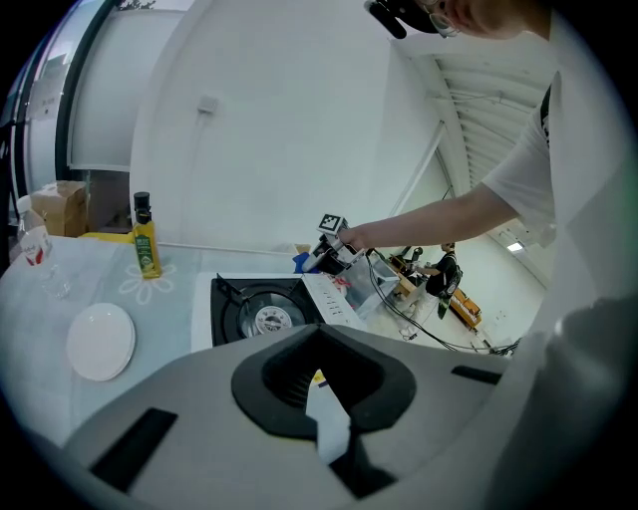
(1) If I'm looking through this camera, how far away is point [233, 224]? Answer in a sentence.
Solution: In camera coordinates, point [233, 224] has a depth of 95.5 cm.
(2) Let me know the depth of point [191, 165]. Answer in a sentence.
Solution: From the viewpoint of this photo, point [191, 165] is 62.2 cm away.
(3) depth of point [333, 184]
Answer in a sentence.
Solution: The range from the camera to point [333, 184] is 112.7 cm.
